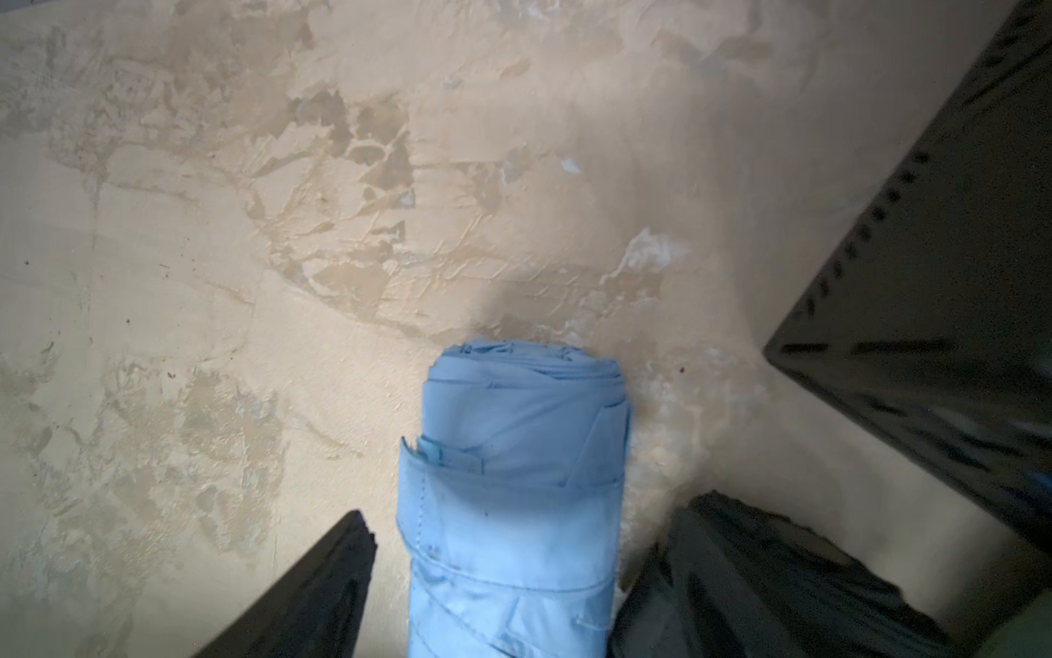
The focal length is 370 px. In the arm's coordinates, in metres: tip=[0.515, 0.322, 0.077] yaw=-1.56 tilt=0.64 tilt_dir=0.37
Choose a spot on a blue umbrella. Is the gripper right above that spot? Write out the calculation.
Blue umbrella: at (513, 469)
Where the gripper would land: (534, 518)
Error right in the picture: about -0.007 m
Error up in the picture: about 0.013 m
Picture right, in the arm's axes = (cos(yaw), sin(yaw)) = (cos(-1.56), sin(-1.56)) = (0.011, -1.000)
Picture up, in the arm's axes = (-sin(yaw), cos(yaw)) = (1.000, 0.011)
Move = error right * picture right + error up * picture up = -0.007 * (0.011, -1.000) + 0.013 * (1.000, 0.011) = (0.013, 0.007) m
New position = tip + move = (0.515, 0.322) + (0.013, 0.007) = (0.528, 0.329) m
Length of the move = sqrt(0.013^2 + 0.007^2) = 0.015 m
Lined up (within 0.02 m)? 0.015 < 0.02, so yes
